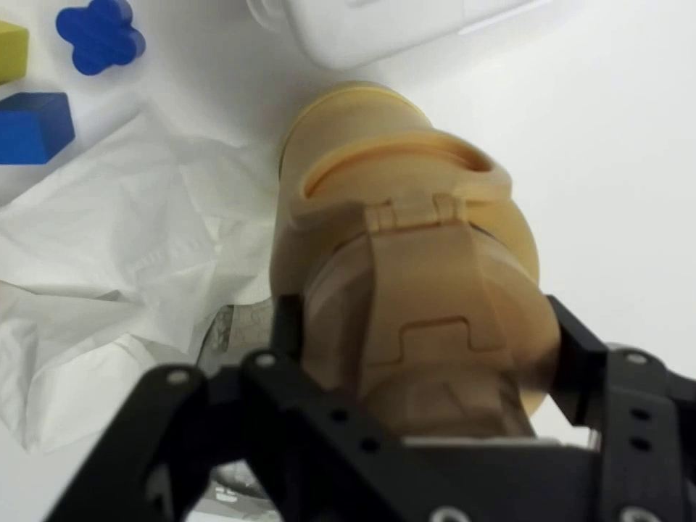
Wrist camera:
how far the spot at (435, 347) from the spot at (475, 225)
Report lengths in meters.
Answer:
Approximately 0.034 meters.
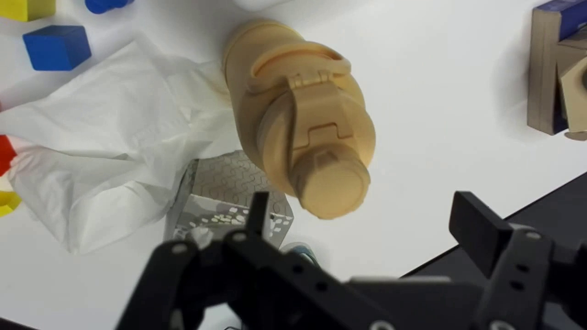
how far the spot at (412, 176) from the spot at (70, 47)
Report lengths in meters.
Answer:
Approximately 0.472 meters.
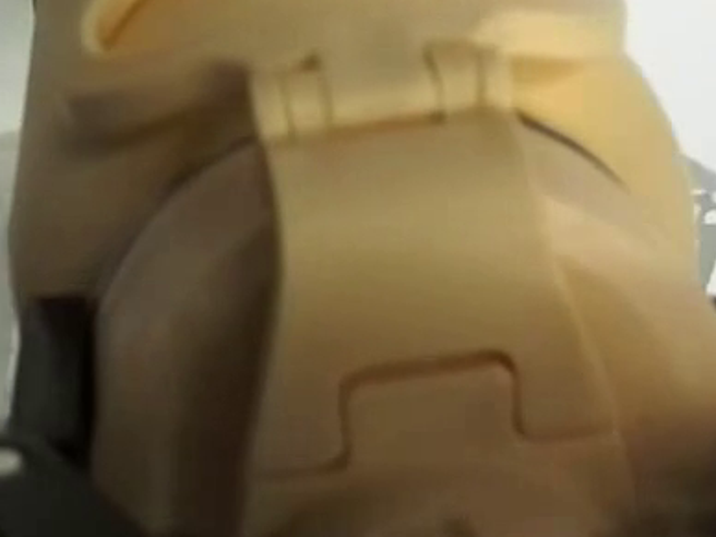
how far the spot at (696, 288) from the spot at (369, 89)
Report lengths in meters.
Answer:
Approximately 0.040 meters.
